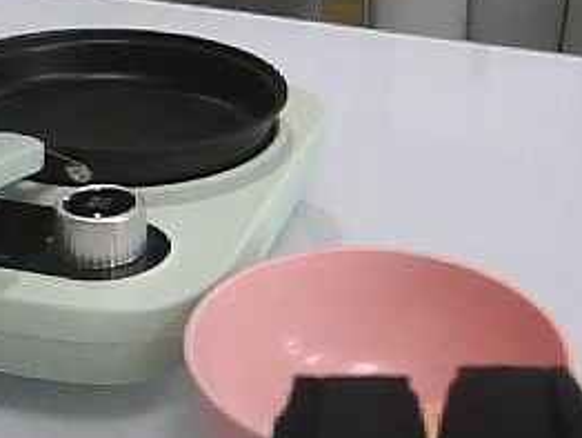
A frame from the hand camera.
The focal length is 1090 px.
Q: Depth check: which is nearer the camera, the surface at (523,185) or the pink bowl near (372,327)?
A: The pink bowl near (372,327).
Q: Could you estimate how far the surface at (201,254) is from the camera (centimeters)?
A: 42.5 centimeters.
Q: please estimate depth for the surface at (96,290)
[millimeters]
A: 398 millimeters.
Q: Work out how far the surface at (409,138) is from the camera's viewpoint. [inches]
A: 27.4 inches.
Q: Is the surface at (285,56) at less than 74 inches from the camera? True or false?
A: True.
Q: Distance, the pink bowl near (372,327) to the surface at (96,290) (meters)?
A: 0.105 meters.
